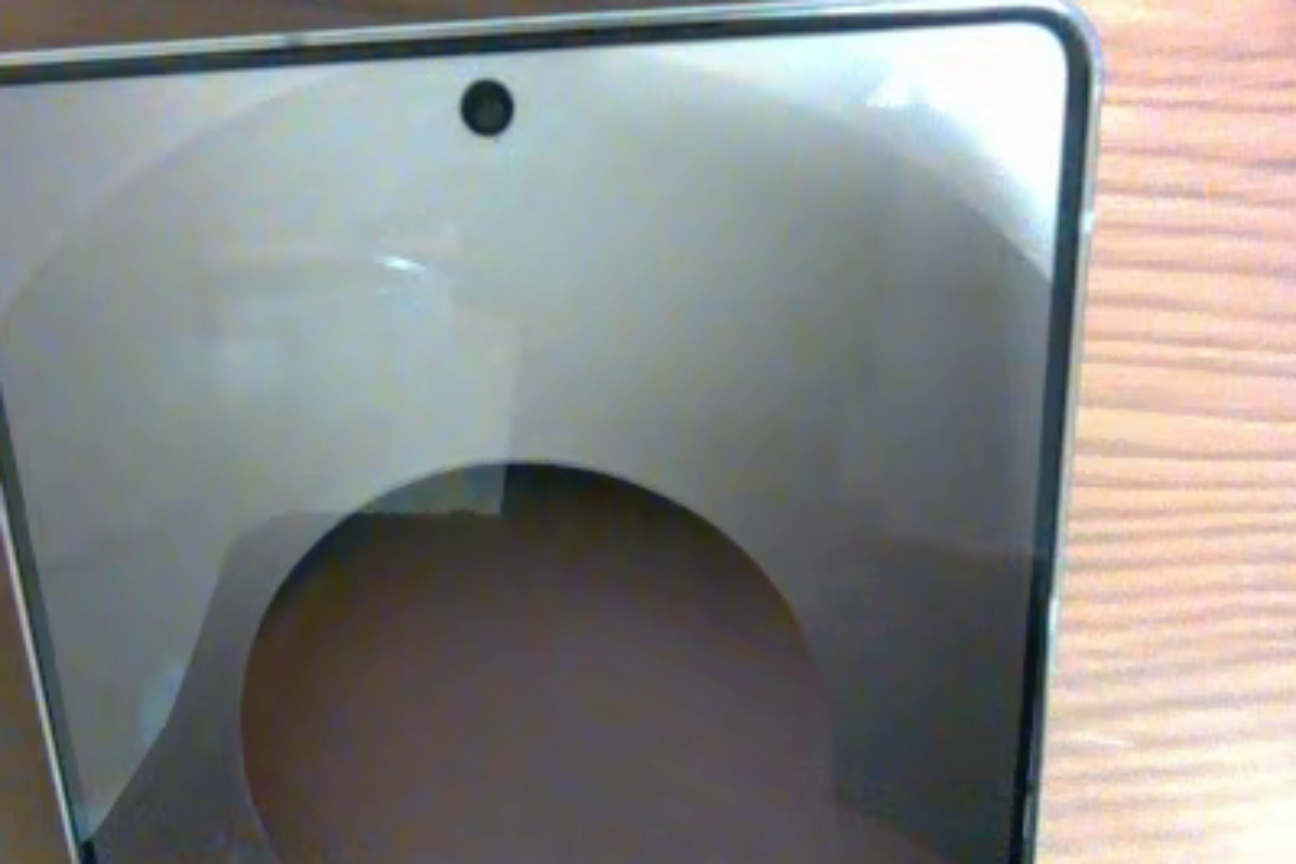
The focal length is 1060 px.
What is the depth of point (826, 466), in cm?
7.4
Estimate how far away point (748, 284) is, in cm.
7.0
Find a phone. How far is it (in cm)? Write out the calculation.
Position in the image: (521, 329)
Edges: (17, 586), (1054, 586)
Apparent span = 1054 - 17 = 1037 px
Real span ≈ 7.5 cm
Depth = focal length × real span / apparent span = 1060 × 7.5 / 1037 = 7.7 cm
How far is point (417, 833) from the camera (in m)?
0.083
